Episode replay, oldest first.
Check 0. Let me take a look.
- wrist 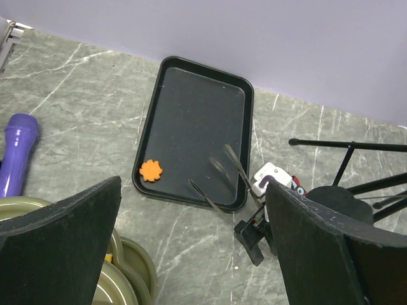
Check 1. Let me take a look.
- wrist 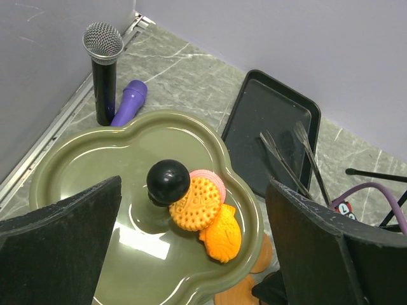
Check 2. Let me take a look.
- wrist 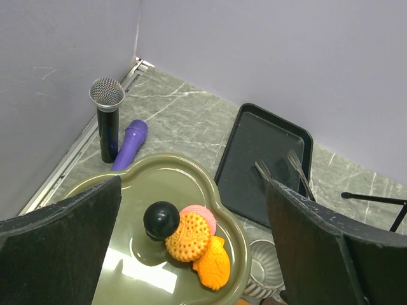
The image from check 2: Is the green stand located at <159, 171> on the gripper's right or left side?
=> left
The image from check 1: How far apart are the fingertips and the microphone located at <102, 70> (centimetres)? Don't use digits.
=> twenty-nine centimetres
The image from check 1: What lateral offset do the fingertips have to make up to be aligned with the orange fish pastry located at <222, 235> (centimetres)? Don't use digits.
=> right two centimetres
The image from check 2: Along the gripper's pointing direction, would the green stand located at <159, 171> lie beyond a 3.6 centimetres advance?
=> yes
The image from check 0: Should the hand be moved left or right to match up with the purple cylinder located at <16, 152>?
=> left
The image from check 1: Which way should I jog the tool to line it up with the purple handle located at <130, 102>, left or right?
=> left
